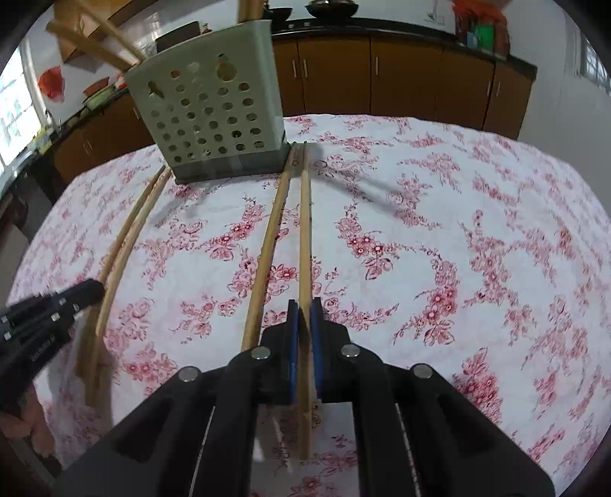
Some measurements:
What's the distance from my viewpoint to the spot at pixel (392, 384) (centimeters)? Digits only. 6.6
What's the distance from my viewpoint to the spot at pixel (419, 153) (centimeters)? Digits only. 22.7
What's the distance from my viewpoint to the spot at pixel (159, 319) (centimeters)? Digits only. 13.6
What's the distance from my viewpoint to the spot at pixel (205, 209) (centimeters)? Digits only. 19.9
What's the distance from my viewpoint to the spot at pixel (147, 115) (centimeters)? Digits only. 15.9
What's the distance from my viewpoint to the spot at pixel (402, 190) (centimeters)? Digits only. 19.0
